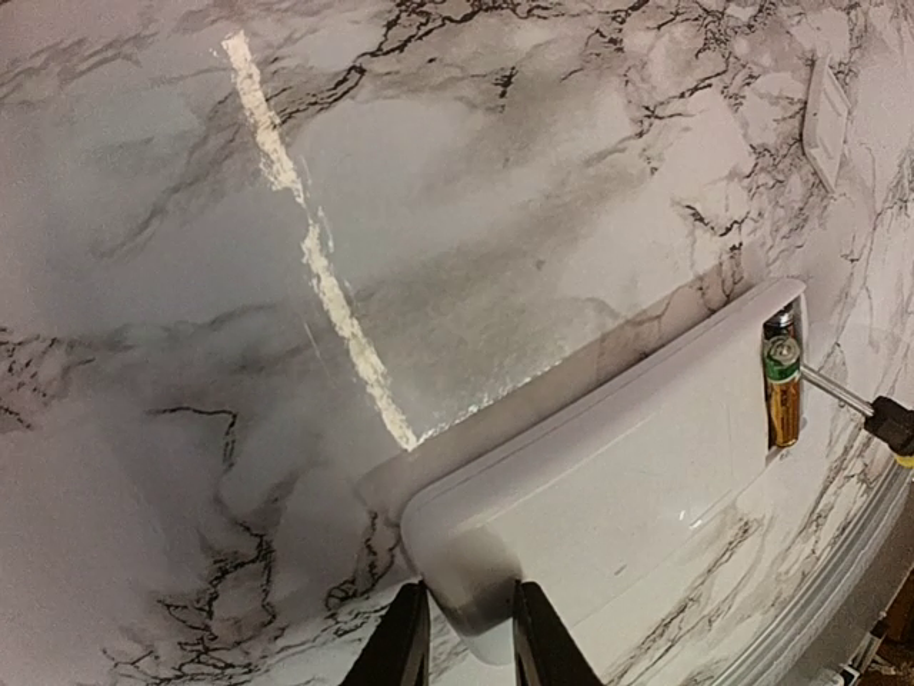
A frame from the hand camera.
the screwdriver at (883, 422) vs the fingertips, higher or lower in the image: higher
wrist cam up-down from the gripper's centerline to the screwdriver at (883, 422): up 2.5cm
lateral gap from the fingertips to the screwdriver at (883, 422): right 12.2cm
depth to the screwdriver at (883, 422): 10.5cm
